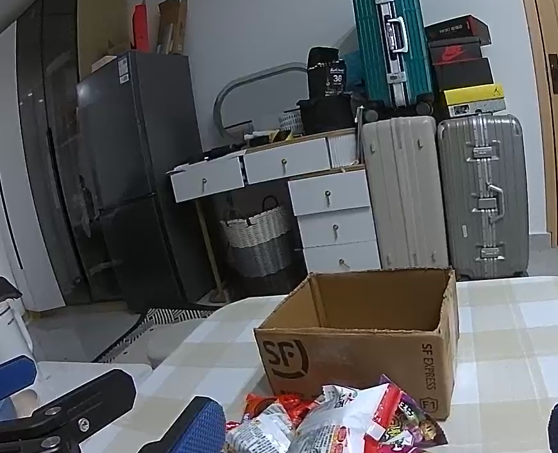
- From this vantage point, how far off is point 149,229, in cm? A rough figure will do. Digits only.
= 253
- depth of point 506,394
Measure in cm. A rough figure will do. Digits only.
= 38
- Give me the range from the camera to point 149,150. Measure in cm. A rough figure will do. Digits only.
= 243
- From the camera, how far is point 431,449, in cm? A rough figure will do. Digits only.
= 34
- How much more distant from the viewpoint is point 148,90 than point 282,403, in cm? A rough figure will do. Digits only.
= 197
